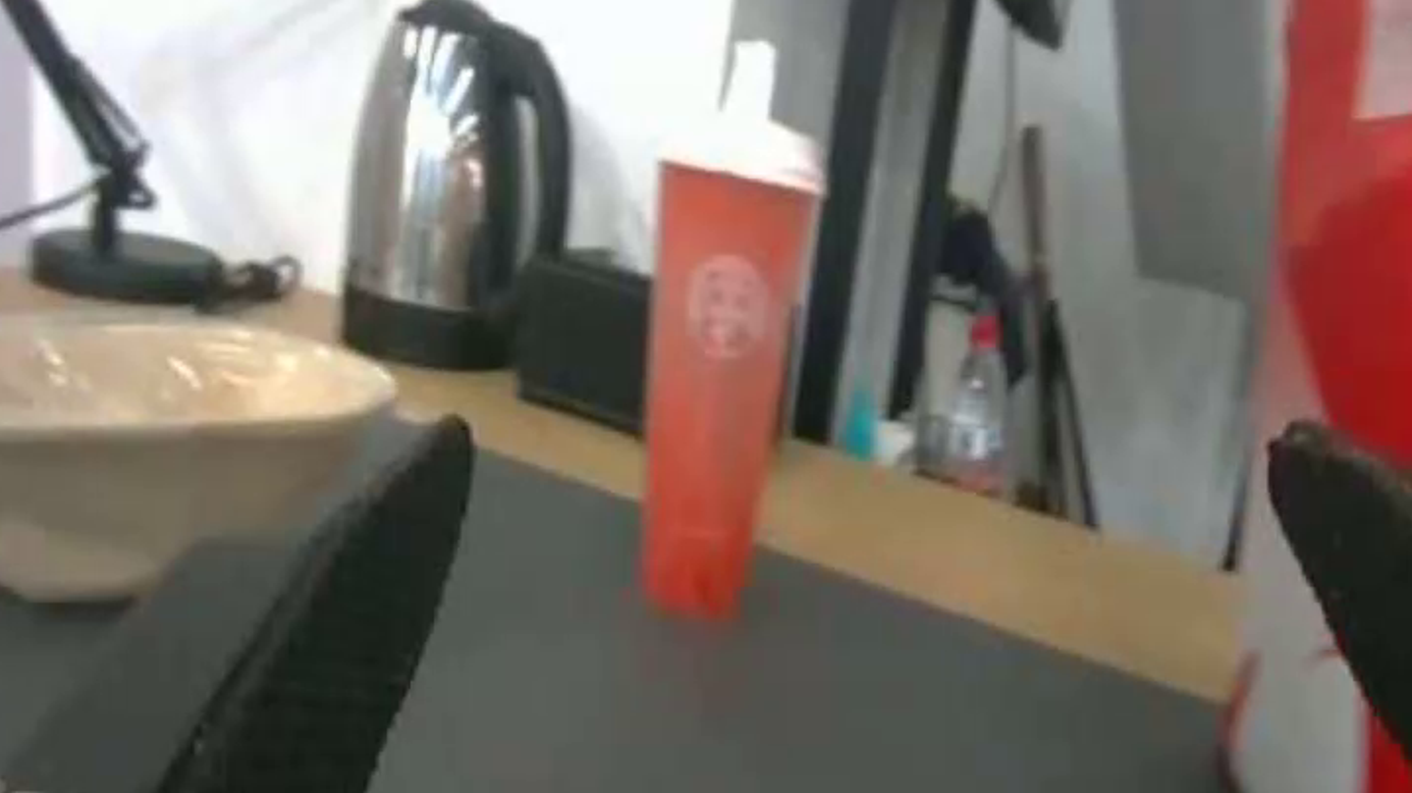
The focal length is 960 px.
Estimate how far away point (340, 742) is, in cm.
9.1
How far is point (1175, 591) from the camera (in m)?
0.73
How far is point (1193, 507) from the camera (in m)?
2.74
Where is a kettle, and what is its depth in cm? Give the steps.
Pixel: (444, 216)
Endpoints: (354, 173), (569, 192)
Size in the image = sqrt((569 - 354)**2 + (192 - 173)**2) = 216 px
True size ~ 19.1 cm
Distance from the camera = focal length * true size / size in the image = 960 * 19.1 / 216 = 84.9 cm
